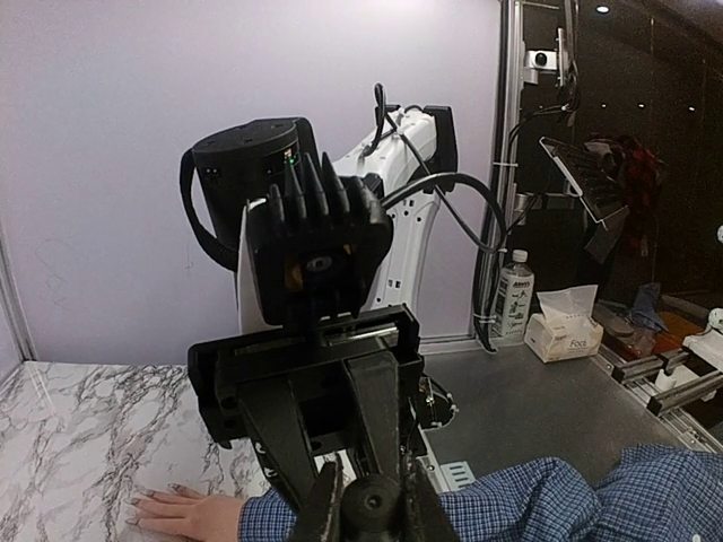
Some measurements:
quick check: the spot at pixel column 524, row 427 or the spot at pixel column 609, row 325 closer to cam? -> the spot at pixel column 524, row 427
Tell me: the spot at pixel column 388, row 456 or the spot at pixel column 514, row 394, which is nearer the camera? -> the spot at pixel column 388, row 456
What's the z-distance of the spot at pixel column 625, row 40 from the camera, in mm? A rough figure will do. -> 1430 millimeters
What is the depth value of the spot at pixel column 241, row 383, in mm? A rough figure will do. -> 132 millimeters
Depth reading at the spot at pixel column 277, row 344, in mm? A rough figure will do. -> 149 millimeters
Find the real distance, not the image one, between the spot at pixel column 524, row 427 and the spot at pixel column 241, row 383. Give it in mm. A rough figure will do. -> 517 millimeters
